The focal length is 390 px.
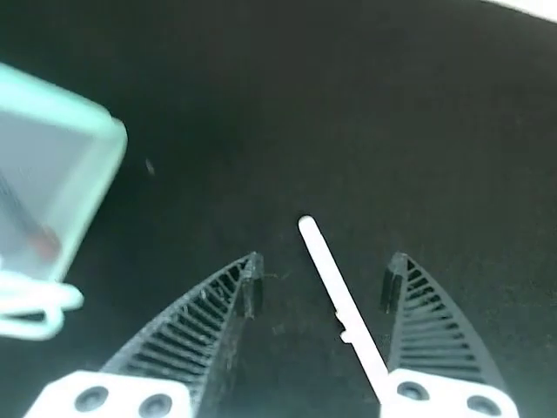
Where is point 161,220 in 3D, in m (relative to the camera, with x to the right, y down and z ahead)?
(-0.084, 0.013, 0.288)

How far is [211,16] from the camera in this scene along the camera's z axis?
1.050 feet

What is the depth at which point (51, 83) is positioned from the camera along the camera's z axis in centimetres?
31.5

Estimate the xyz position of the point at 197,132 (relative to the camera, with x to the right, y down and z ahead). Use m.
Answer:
(-0.060, -0.054, 0.299)

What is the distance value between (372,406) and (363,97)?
0.699ft

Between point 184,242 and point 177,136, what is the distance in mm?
81

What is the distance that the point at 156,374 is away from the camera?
83 millimetres

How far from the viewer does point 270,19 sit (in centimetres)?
31.6

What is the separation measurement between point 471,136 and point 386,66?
3.19 inches

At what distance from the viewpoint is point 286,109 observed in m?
0.299

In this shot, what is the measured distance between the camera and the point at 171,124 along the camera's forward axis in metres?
0.301

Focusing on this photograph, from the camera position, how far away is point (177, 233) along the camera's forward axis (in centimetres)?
28.5

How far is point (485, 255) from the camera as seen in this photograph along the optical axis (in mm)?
267

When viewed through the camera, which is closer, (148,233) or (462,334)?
(462,334)

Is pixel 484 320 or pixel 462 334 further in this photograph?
pixel 484 320

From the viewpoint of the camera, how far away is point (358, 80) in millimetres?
301

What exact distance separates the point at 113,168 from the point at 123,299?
0.096m

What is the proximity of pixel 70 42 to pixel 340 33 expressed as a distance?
0.718ft

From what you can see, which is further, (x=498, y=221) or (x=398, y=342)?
(x=498, y=221)

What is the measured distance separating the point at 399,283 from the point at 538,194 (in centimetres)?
21.3

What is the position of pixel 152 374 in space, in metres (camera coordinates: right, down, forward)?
(-0.026, 0.036, 0.083)
